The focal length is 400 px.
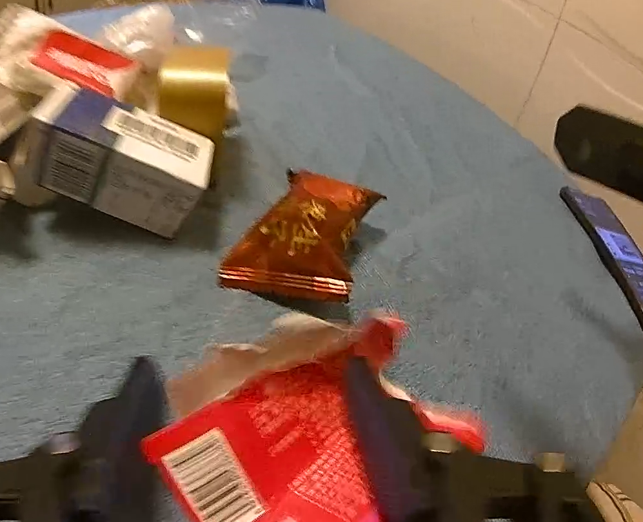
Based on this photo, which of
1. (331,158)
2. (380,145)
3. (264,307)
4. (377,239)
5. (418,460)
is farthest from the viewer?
(380,145)

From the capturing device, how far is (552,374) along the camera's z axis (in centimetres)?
16.7

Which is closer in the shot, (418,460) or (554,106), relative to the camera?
(418,460)

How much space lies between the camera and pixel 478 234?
227 mm

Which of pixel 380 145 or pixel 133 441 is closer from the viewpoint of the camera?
pixel 133 441

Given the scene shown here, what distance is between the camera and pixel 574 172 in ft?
0.289

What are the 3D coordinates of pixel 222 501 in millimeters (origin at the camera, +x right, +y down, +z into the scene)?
(-24, 64, 89)

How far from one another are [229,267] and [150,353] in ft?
0.155

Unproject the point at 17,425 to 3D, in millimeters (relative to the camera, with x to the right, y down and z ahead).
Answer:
(-95, 55, 91)

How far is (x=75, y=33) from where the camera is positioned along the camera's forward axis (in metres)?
0.164

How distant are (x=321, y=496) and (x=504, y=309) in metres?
0.137

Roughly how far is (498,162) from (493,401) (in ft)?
0.773

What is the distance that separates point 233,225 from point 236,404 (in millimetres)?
100

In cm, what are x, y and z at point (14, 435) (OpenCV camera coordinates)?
(-9.5, 5.7, 8.9)

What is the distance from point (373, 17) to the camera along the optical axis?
68.1 cm

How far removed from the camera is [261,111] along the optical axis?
0.269 m

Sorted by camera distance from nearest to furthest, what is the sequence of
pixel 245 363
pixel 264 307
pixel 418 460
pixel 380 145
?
pixel 418 460 < pixel 245 363 < pixel 264 307 < pixel 380 145

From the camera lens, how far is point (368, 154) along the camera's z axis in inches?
10.21

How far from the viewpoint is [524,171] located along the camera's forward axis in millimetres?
320

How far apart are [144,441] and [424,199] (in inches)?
8.05

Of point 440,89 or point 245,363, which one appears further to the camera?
point 440,89

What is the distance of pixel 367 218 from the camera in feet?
0.690

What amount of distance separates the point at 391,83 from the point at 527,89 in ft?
0.805
